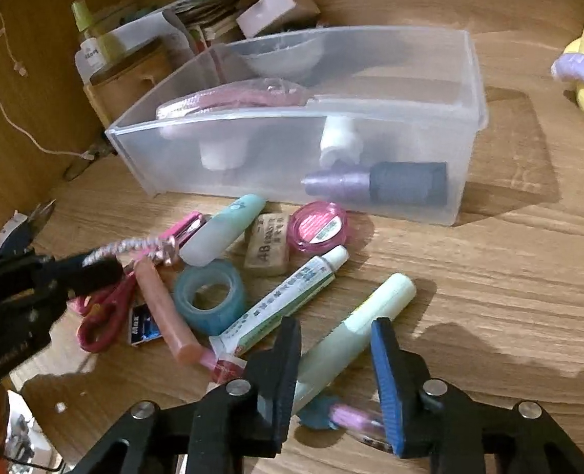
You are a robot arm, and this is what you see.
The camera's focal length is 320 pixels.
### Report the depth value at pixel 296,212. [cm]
Approximately 18.9 centimeters.

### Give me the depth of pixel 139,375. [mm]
159 millimeters or so.

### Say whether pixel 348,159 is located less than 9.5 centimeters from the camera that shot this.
no

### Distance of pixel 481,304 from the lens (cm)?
Around 13.2 centimeters.

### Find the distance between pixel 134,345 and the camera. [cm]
Its depth is about 16.8 centimeters.

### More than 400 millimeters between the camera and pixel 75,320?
no

